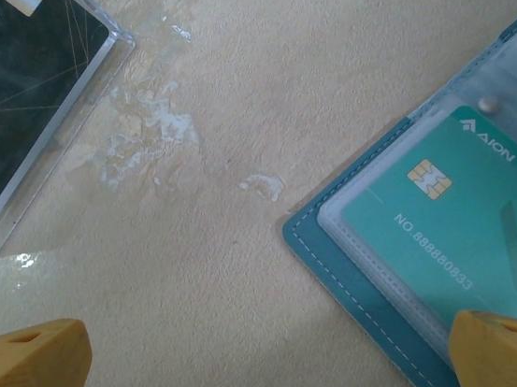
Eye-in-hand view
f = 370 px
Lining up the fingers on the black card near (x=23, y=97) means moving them 8.9 centimeters left and 4.7 centimeters up.
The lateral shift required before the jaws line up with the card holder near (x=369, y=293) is 3.1 centimeters right.
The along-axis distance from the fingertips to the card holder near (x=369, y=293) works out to 1.5 centimeters.
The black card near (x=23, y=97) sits 13.3 centimeters from the camera.
